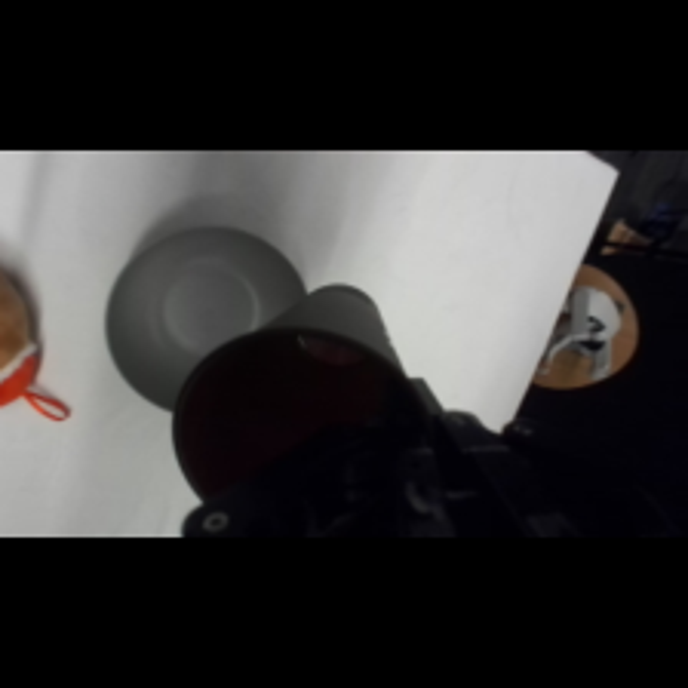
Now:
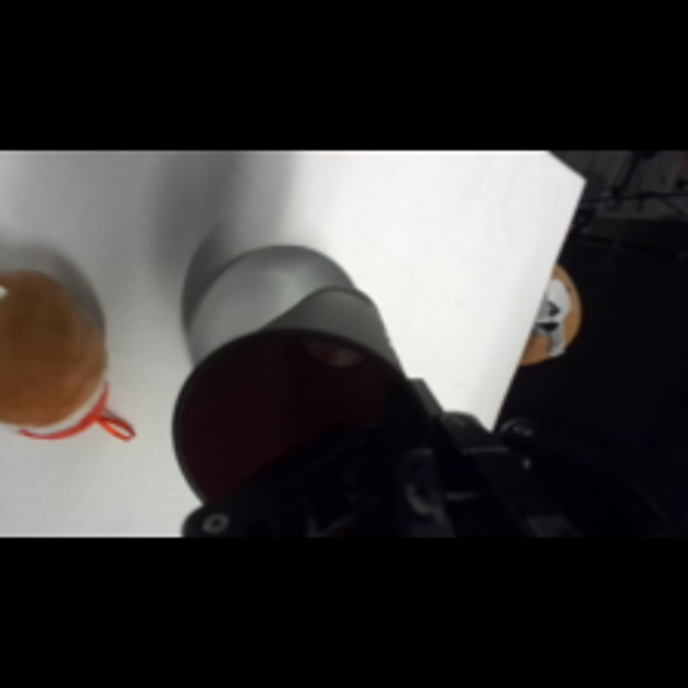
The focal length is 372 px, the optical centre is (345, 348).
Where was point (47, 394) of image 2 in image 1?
out of view
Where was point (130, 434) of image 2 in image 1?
[64, 414]
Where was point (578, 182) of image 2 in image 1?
[611, 173]
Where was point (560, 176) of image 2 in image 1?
[583, 163]
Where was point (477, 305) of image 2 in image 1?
[476, 307]
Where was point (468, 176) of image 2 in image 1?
[459, 159]
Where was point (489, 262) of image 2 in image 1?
[491, 258]
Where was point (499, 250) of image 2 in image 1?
[503, 245]
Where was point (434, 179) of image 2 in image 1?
[415, 161]
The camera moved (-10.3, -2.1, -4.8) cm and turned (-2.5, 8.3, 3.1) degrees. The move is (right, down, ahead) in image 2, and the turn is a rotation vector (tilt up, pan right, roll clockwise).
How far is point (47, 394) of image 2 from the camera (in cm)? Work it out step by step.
Match in image 1: out of view, so can't triangulate
Depth ≈ 25.3 cm
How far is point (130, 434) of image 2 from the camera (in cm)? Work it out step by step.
Match in image 1: (64, 414)
Lens distortion: small
With the camera's turn undone = (64, 414) rotated by (2.5, -8.3, -3.1) degrees = (-24, 424)
Disparity in x = -24 - 130 = -154 px
Pixels from centre = -24 - 345 = -369 px
Depth = (focal length × move right - pixels from centre × move ahead) / disparity = (372 × (-10.3) - (-369) × (-4.8)) / (-154) = (-3831.6 - 1771.2) / (-154) = -5602.8 / (-154) = 36.4 cm
